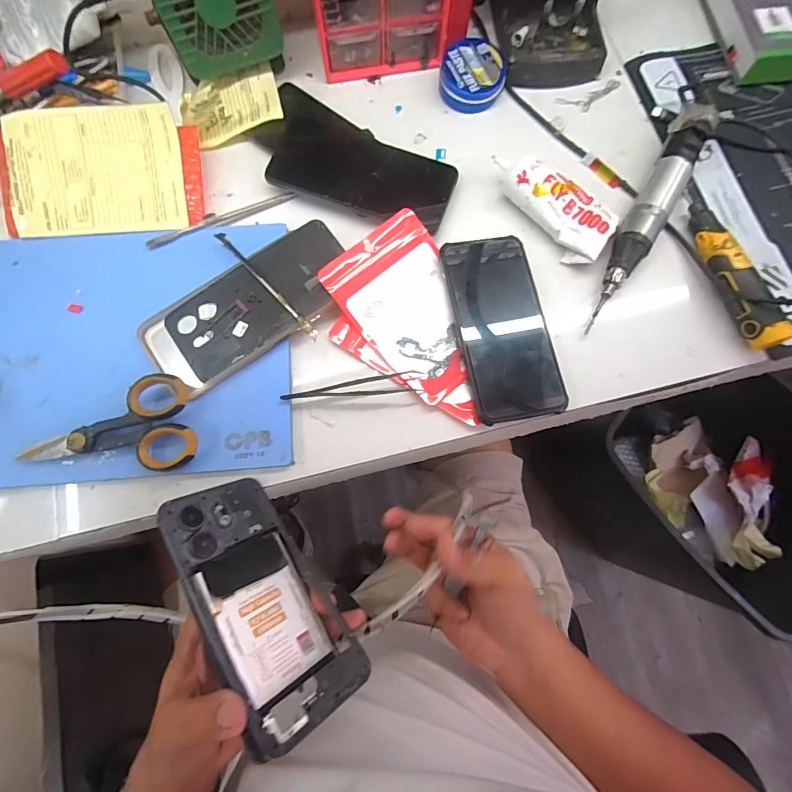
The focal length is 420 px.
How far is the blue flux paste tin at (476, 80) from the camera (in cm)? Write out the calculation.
Edge pixels: (471, 37), (471, 114)
Real size across the view ~ 7.7 cm
Apparent size = 114 - 37 = 77 px
Depth = focal length * real size / apparent size = 420 * 7.7 / 77 = 42.0 cm
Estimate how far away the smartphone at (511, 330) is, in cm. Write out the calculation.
Edge pixels: (481, 239), (525, 418)
Real size across the view ~ 15.7 cm
Apparent size = sqrt((525 - 481)**2 + (418 - 239)**2) = 184 px
Depth = focal length * real size / apparent size = 420 * 15.7 / 184 = 35.8 cm
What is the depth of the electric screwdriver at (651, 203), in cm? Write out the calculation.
Edge pixels: (707, 99), (585, 336)
Real size across the view ~ 23.5 cm
Apparent size = sqrt((707 - 585)**2 + (336 - 99)**2) = 267 px
Depth = focal length * real size / apparent size = 420 * 23.5 / 267 = 37.0 cm
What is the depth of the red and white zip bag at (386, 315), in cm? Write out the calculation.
Edge pixels: (357, 242), (463, 384)
Real size across the view ~ 15.2 cm
Apparent size = sqrt((463 - 357)**2 + (384 - 242)**2) = 177 px
Depth = focal length * real size / apparent size = 420 * 15.2 / 177 = 36.1 cm
